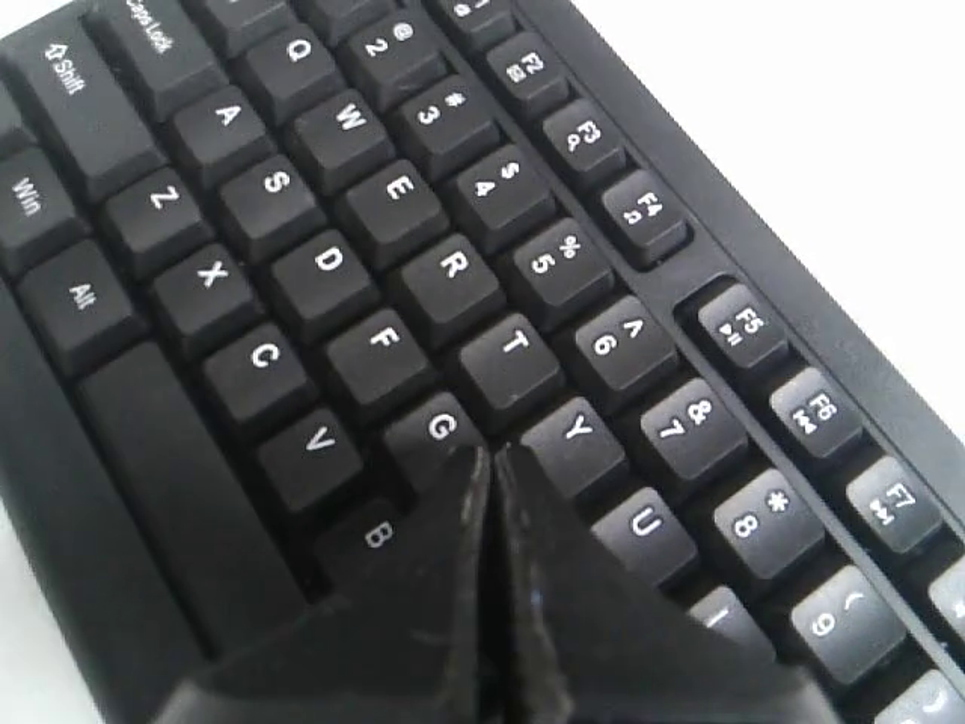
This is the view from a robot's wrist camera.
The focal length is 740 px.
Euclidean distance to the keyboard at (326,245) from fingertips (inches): 2.4
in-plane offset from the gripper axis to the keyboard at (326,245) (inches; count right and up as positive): [-1.2, 1.6]
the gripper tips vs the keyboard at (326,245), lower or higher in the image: lower
